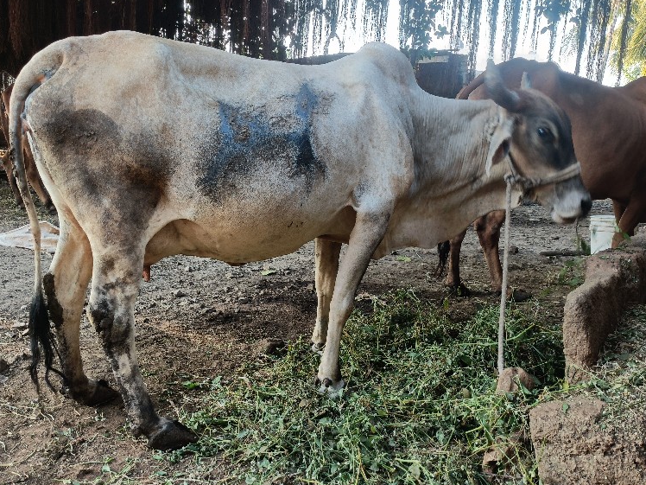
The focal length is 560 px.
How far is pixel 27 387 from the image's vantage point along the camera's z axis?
326 centimetres

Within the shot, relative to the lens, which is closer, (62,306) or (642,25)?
(62,306)

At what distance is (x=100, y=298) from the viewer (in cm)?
269

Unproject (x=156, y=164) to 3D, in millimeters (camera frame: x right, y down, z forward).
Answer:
(-792, -371, 2662)

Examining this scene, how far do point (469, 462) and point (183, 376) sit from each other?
1809mm

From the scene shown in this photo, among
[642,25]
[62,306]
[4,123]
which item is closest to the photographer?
[62,306]

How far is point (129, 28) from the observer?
5380mm

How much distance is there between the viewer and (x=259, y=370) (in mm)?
3538

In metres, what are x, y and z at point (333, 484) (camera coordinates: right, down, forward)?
(0.05, 1.04, 2.42)

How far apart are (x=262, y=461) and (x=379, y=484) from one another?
55cm

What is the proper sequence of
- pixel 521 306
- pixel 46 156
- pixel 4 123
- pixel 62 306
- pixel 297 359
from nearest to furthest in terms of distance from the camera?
pixel 46 156
pixel 62 306
pixel 297 359
pixel 521 306
pixel 4 123

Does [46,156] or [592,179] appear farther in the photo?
[592,179]

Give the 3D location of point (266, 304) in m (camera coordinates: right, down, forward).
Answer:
(-0.49, 0.54, 4.89)

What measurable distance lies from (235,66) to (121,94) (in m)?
0.64

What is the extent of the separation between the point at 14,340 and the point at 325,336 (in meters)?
2.14

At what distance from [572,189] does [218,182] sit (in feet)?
7.41

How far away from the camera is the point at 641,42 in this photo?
57.0 feet

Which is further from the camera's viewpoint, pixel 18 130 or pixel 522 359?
pixel 522 359

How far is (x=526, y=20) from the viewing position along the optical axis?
23.6 ft

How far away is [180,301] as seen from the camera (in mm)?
4939

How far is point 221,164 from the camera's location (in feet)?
9.06

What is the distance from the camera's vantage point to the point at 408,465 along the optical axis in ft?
8.34

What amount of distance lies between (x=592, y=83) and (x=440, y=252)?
232 cm
